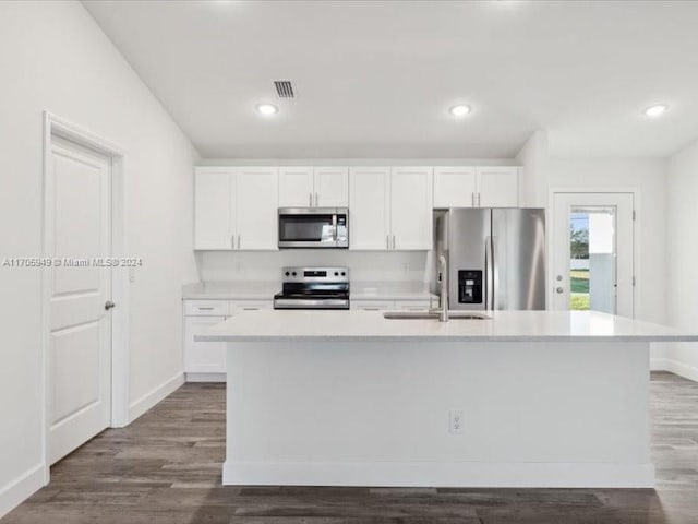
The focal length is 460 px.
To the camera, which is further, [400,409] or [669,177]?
[669,177]

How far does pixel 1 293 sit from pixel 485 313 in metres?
2.66

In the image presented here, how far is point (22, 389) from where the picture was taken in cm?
235

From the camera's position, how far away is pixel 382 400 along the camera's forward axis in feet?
8.16

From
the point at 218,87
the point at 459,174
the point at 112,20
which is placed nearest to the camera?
the point at 112,20

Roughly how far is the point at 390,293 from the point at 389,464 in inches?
102

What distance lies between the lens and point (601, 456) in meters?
2.46

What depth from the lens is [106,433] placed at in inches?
128

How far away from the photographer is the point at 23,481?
2.33m

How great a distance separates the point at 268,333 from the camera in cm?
214

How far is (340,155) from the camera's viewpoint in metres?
4.99

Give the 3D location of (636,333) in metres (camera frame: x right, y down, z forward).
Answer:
(1.38, 0.34, 2.20)

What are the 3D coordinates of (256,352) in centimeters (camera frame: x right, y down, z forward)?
(-50, 49, 248)

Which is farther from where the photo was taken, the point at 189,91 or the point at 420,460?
the point at 189,91

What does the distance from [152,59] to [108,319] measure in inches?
77.9

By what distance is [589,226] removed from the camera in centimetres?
510

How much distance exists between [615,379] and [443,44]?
244 centimetres

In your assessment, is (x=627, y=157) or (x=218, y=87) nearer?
(x=218, y=87)

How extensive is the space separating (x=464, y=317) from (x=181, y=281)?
9.39 ft

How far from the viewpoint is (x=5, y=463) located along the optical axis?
2.23 metres

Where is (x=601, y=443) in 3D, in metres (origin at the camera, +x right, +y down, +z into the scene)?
(1.36, 0.98, 2.46)

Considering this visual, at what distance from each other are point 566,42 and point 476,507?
9.91 feet

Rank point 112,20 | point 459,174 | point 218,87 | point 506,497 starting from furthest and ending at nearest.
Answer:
point 459,174, point 218,87, point 112,20, point 506,497
